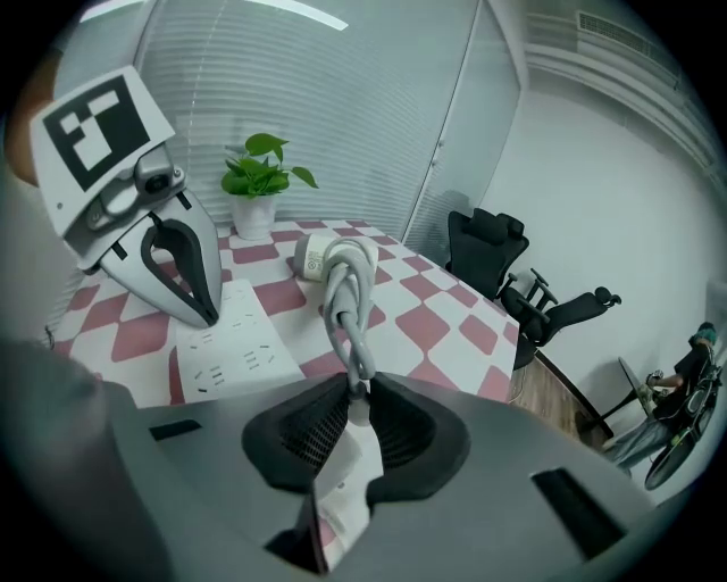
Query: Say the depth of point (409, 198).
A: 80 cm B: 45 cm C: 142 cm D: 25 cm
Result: A: 80 cm
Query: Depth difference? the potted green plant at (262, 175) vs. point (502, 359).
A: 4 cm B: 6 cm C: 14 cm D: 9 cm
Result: A: 4 cm
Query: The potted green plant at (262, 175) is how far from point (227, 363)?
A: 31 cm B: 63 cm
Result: A: 31 cm
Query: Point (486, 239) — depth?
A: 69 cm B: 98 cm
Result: B: 98 cm
